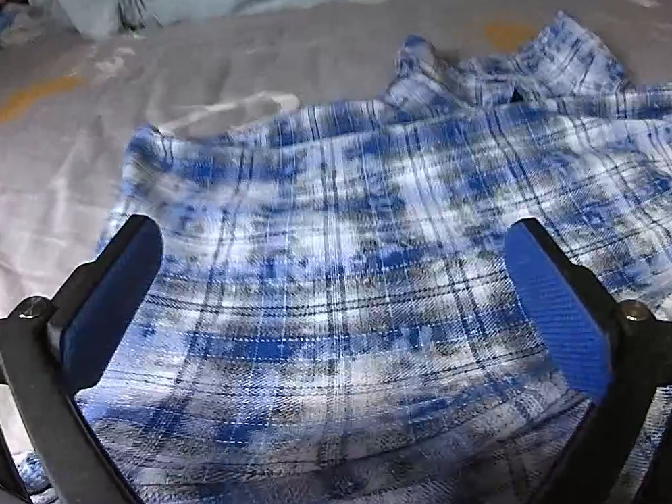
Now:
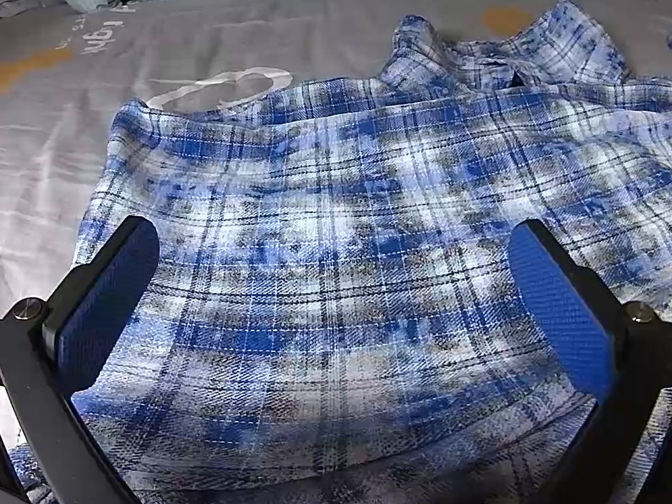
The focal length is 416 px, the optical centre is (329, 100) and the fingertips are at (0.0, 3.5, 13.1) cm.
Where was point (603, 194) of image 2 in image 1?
[601, 204]
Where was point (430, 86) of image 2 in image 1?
[431, 105]
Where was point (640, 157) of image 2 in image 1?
[638, 166]
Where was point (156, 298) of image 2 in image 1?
[171, 312]
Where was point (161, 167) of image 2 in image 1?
[174, 190]
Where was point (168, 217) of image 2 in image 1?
[182, 236]
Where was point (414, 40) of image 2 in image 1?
[416, 61]
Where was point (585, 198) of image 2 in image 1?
[583, 208]
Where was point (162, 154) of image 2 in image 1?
[175, 177]
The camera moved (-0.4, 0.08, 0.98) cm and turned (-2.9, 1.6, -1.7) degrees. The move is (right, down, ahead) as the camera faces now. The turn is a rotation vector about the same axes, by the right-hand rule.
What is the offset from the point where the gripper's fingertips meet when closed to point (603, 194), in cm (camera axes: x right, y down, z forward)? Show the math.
Match in image 1: (601, 204)
Lens distortion: large, but it has little effect on this depth
Corrected for the turn = (601, 204) rotated by (2.9, -1.6, 1.7) degrees = (579, 188)
Disparity in x = 579 - 603 = -24 px
Pixels from centre = 579 - 329 = 250 px
Depth = (focal length * move right - pixels from centre * move ahead) / disparity = (416 * (-0.4) - 250 * 0.98) / (-24) = (-166.4 - 245) / (-24) = -411.4 / (-24) = 17.1 cm
Right of the camera ~ 13.6 cm
Down from the camera ~ 4.7 cm
Offset = (right, down, depth) - fingertips = (13.6, 4.7, 17.1) - (0.0, 3.5, 13.1) = (13.6, 1.2, 4.0) cm
Between the fingers? no
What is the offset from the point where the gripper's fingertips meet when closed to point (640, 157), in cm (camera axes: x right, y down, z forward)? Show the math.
Match in image 1: (638, 166)
Lens distortion: too large to triangulate
Estimated depth ~ 17.8 cm
Right of the camera ~ 16.9 cm
Down from the camera ~ 3.1 cm
Offset = (right, down, depth) - fingertips = (16.9, 3.1, 17.8) - (0.0, 3.5, 13.1) = (16.9, -0.4, 4.7) cm
Between the fingers? no
